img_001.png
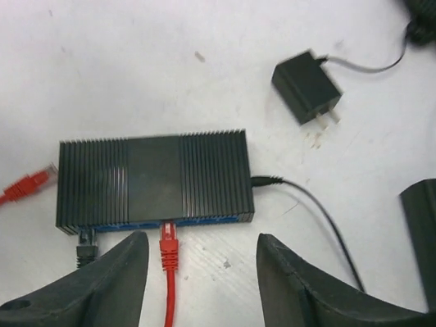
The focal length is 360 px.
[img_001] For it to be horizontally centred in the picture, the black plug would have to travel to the left.
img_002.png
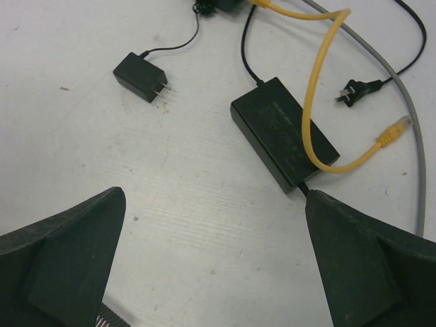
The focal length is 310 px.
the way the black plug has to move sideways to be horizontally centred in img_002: right.
